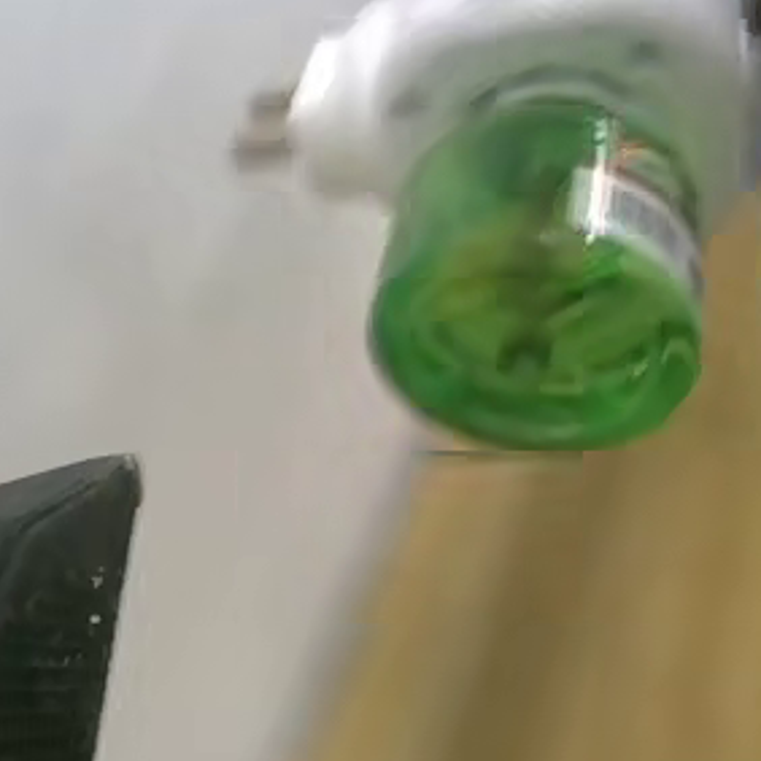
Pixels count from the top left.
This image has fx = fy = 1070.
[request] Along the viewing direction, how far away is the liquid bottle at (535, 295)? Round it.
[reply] 13 centimetres
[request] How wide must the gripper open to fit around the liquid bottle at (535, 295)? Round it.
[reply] 4 centimetres
